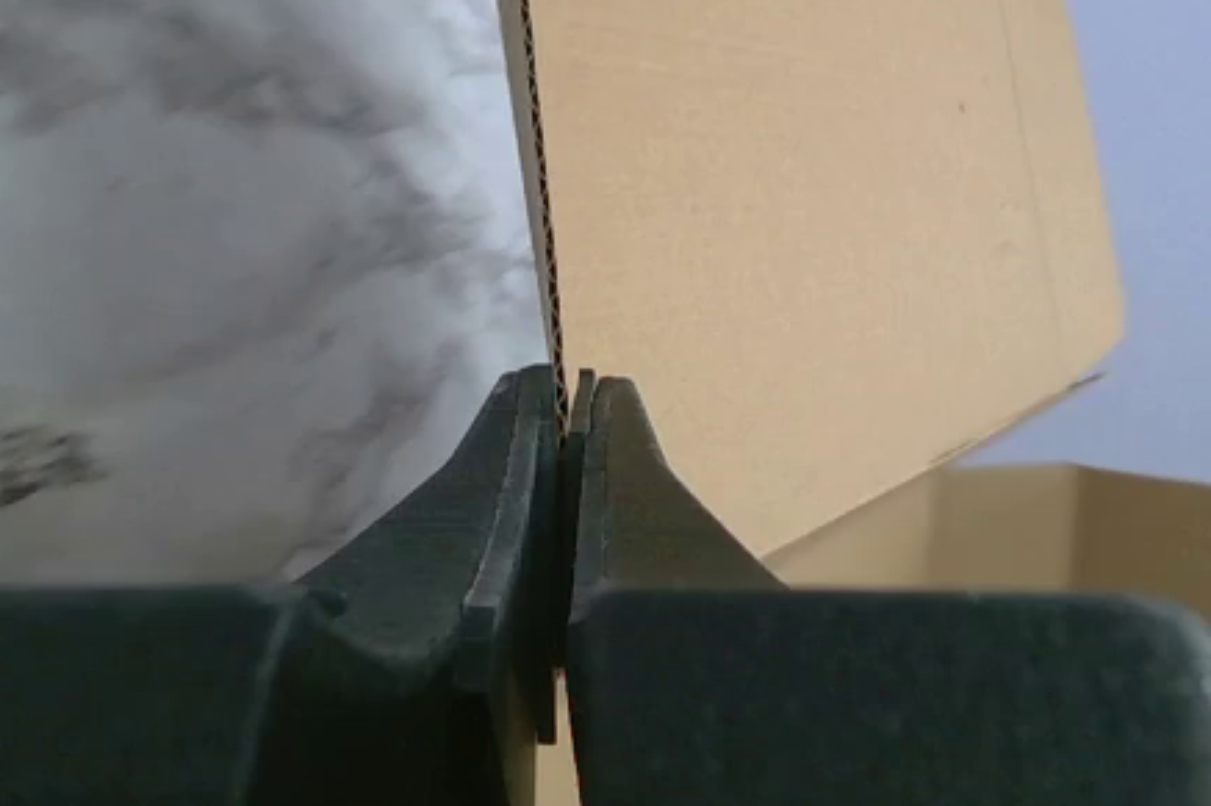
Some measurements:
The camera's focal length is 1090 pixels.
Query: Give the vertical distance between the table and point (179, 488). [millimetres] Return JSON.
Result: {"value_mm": 0}
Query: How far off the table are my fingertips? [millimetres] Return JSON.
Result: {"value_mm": 140}
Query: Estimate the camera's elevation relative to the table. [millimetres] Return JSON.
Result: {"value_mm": 192}
